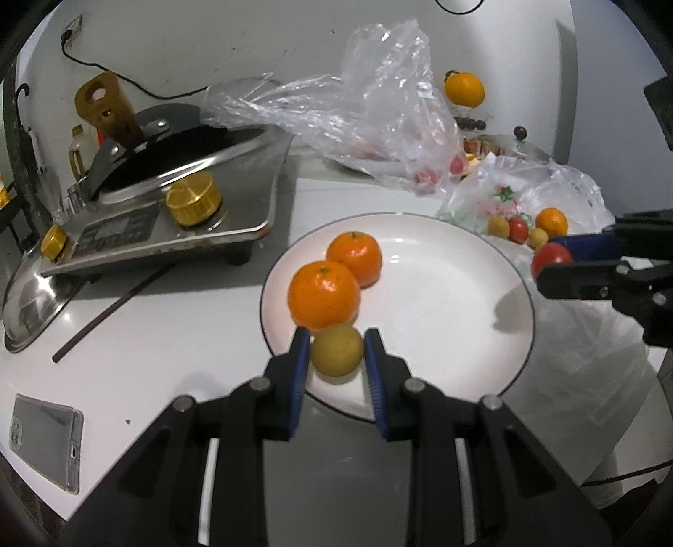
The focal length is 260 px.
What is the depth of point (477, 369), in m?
0.124
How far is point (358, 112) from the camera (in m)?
0.300
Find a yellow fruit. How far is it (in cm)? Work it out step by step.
Pixel: (337, 348)
Edges: (329, 327), (345, 375)
Apparent size = sqrt((345 - 329)^2 + (375 - 327)^2) = 51 px
Actual size: about 2.3 cm
Depth = focal length * actual size / apparent size = 260 * 2.3 / 51 = 11.7 cm
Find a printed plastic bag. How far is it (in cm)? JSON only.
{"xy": [382, 118], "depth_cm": 29.3}
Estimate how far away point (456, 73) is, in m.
0.419
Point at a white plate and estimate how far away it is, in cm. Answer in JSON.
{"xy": [449, 306], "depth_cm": 16.9}
